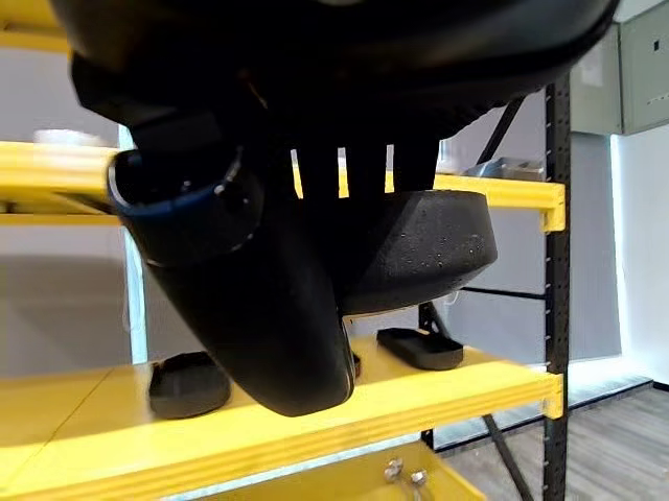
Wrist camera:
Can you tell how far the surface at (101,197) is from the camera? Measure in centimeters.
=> 37.6cm.
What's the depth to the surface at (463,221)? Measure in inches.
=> 3.7in.
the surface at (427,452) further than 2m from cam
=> No.
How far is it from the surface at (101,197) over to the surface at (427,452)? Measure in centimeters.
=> 109.8cm.
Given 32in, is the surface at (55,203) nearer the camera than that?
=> Yes.
